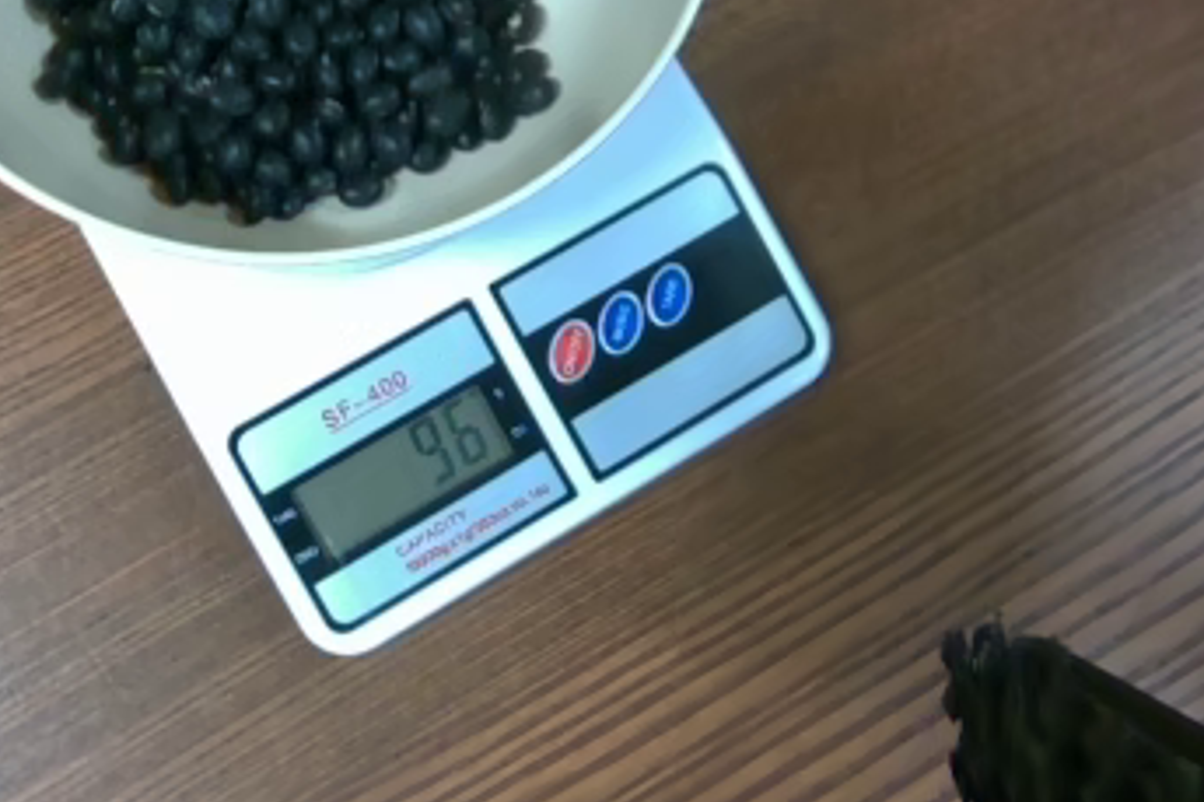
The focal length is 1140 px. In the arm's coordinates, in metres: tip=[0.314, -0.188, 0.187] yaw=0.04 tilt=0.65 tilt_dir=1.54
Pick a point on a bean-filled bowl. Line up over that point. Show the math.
Bean-filled bowl: pixel (267, 75)
Going straight down, the gripper lands at: (409, 562)
Error right in the picture: about -0.035 m
Error up in the picture: about 0.107 m
Picture right, in the arm's axes = (cos(yaw), sin(yaw)) = (cos(0.04), sin(0.04)) = (0.999, 0.040)
Picture up, in the arm's axes = (-sin(yaw), cos(yaw)) = (-0.040, 0.999)
Move = error right * picture right + error up * picture up = -0.035 * (0.999, 0.040) + 0.107 * (-0.040, 0.999) = (-0.039, 0.105) m
New position = tip + move = (0.314, -0.188) + (-0.039, 0.105) = (0.275, -0.083) m
Length of the move = sqrt((-0.039)^2 + 0.105^2) = 0.112 m
Lined up to begin with (within 0.02 m)? 0.112 >= 0.02, so no
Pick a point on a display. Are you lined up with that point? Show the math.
Display: pixel (446, 450)
Going straight down, the gripper lands at: (409, 562)
Error right in the picture: about 0.008 m
Error up in the picture: about 0.027 m
Picture right, in the arm's axes = (cos(yaw), sin(yaw)) = (cos(0.04), sin(0.04)) = (0.999, 0.040)
Picture up, in the arm's axes = (-sin(yaw), cos(yaw)) = (-0.040, 0.999)
Move = error right * picture right + error up * picture up = 0.008 * (0.999, 0.040) + 0.027 * (-0.040, 0.999) = (0.007, 0.027) m
New position = tip + move = (0.314, -0.188) + (0.007, 0.027) = (0.321, -0.161) m
Length of the move = sqrt(0.007^2 + 0.027^2) = 0.028 m
Lined up (within 0.02 m)? 0.028 >= 0.02, so no
